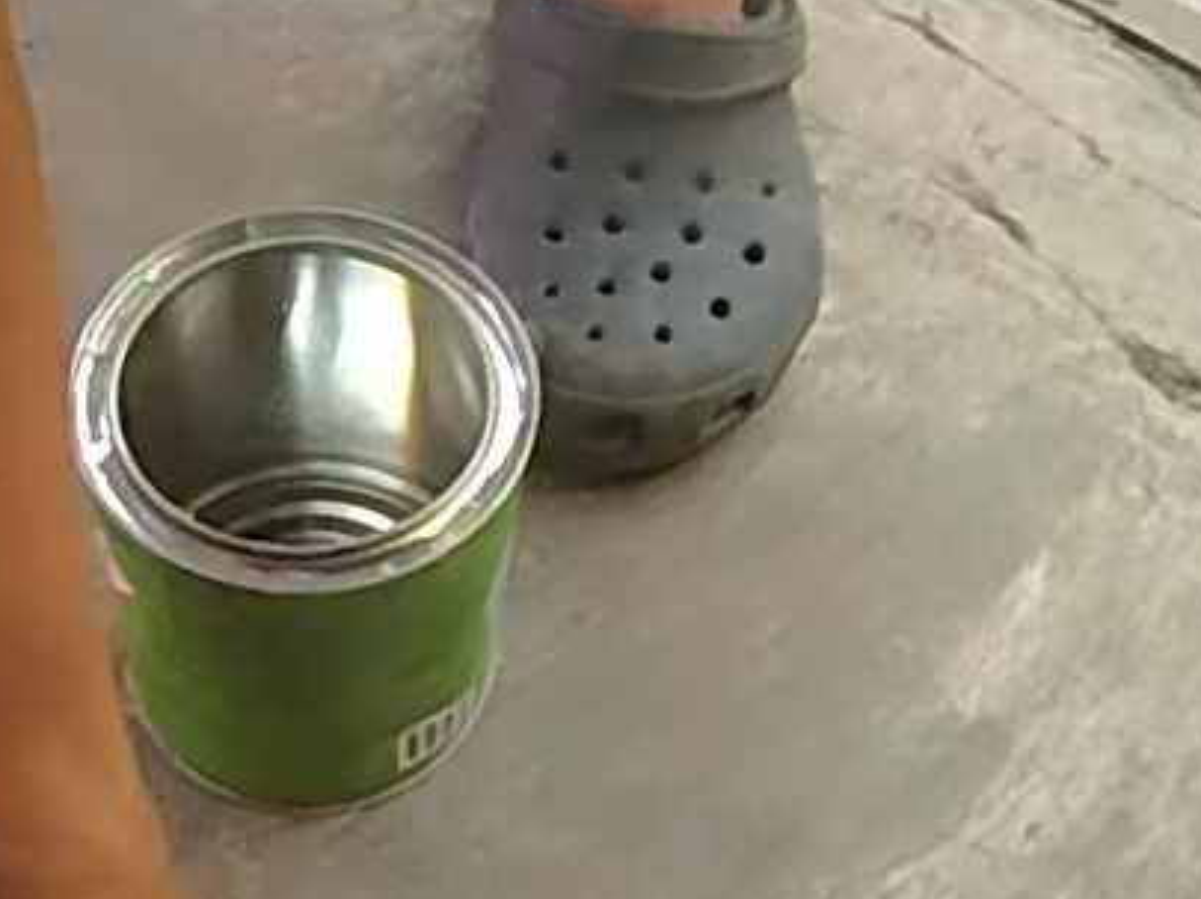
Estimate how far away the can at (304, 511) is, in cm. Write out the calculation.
Edge pixels: (308, 210), (304, 813)
Real size ≈ 16.0 cm
Apparent size = sqrt((308 - 304)^2 + (813 - 210)^2) = 603 px
Focal length ≈ 1700 px
Distance from the camera = focal length * real size / apparent size = 1700 * 16.0 / 603 = 45.1 cm
